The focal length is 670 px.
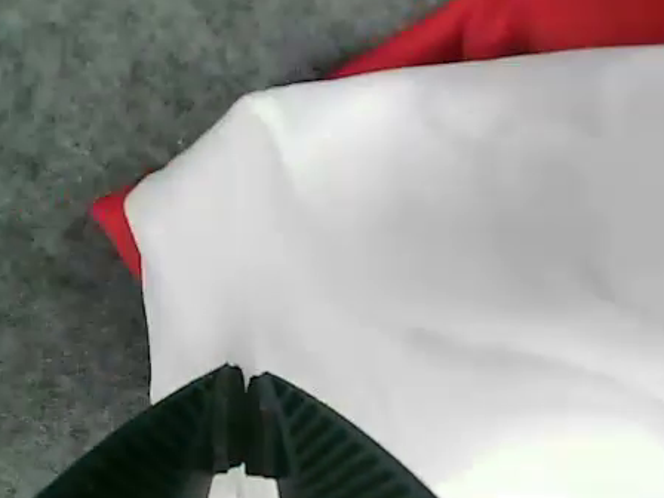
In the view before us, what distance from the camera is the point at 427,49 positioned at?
0.167m

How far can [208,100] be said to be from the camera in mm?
164

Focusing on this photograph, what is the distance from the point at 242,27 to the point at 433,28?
46mm

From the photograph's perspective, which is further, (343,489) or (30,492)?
(30,492)

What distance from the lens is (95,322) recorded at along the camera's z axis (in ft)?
0.581

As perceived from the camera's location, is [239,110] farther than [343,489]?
Yes

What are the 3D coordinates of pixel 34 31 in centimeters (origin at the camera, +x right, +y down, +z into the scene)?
(-6.8, -5.0, 15.1)

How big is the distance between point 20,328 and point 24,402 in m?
0.023

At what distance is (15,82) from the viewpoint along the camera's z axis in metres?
0.154

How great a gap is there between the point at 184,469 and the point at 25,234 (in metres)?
0.092

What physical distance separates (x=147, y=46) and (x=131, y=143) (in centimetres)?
2.3

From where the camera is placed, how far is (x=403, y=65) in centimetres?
16.6

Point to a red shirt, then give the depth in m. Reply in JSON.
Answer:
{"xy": [550, 6], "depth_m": 0.170}

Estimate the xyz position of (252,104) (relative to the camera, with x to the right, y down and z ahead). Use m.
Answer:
(-0.019, -0.035, 0.161)

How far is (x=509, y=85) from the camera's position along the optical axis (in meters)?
0.159

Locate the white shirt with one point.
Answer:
[476,252]

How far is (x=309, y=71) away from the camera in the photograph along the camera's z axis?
166 mm

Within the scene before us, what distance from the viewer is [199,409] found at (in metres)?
0.116
